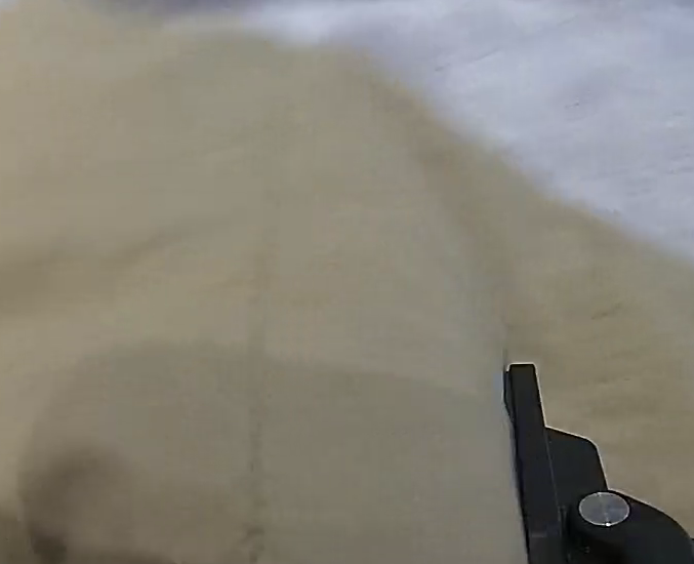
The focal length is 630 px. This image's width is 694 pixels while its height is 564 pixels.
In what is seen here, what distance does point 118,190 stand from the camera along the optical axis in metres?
0.108

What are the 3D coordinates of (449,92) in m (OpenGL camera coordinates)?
(0.031, 0.059, -0.189)

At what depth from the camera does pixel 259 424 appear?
0.261 feet

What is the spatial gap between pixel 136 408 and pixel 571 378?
101mm

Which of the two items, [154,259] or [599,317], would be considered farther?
[599,317]

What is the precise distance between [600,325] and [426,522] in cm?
9.8

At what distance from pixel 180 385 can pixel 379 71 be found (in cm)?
12.3

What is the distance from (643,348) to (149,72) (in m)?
0.136

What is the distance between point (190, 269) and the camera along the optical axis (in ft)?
0.327

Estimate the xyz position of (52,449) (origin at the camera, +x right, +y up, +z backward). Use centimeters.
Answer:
(-3.8, -2.1, -7.2)

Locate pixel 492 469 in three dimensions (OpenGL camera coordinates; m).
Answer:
(0.018, -0.025, -0.079)

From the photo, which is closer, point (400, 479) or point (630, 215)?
point (400, 479)

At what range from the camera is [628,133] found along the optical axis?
218mm

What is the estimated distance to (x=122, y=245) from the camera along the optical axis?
102 mm

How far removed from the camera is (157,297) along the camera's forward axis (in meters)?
0.094

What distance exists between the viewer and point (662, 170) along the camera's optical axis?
21.9 cm

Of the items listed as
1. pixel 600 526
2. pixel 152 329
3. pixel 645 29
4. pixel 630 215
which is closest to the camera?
pixel 600 526

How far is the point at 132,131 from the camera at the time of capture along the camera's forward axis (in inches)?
4.60

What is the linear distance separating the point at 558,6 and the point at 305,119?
15.1 cm

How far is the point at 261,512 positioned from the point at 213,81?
0.096 metres

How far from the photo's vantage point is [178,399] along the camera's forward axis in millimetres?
81

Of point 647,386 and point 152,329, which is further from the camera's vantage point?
point 647,386

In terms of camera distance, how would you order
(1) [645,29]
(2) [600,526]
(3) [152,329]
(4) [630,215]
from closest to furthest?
1. (2) [600,526]
2. (3) [152,329]
3. (4) [630,215]
4. (1) [645,29]
